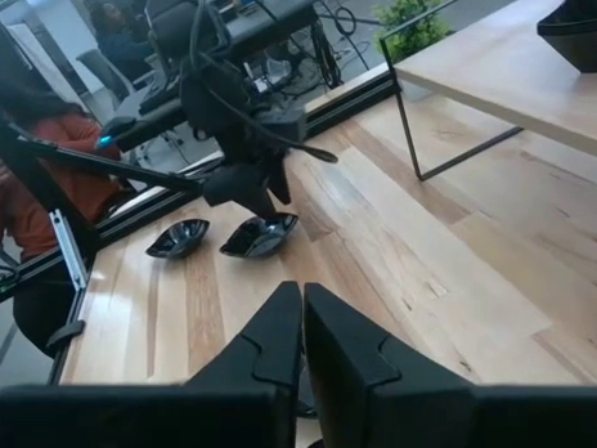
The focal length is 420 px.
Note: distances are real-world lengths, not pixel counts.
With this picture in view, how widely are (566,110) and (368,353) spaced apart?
266 mm

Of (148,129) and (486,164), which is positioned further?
(148,129)

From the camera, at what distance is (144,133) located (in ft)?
3.845

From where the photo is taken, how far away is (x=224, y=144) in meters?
0.474

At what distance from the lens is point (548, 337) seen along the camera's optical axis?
0.319 meters

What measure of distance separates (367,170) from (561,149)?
226 millimetres

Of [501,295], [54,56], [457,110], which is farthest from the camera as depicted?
[54,56]

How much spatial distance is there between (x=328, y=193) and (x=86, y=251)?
0.450m

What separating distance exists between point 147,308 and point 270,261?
18.0cm

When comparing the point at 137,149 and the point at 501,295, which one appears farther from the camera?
the point at 137,149

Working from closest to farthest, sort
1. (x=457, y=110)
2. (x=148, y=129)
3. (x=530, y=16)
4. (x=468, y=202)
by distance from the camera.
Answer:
1. (x=530, y=16)
2. (x=468, y=202)
3. (x=457, y=110)
4. (x=148, y=129)

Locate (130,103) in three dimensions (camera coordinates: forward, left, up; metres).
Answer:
(1.285, 0.531, 0.380)

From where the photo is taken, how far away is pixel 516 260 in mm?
386

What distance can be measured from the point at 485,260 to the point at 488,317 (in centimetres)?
6.6

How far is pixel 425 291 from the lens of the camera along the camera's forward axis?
39.5cm

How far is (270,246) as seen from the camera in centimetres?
52.1

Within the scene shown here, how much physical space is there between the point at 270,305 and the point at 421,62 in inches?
16.09

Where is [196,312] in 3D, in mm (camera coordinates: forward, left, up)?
(498, 124, -106)

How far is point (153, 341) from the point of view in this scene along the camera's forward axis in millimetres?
483

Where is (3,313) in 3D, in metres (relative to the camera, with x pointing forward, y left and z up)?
(2.423, 1.819, -0.551)

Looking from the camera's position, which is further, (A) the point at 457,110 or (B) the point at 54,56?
(B) the point at 54,56

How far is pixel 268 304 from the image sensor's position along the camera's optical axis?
0.091 meters

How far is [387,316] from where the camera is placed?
38.8cm
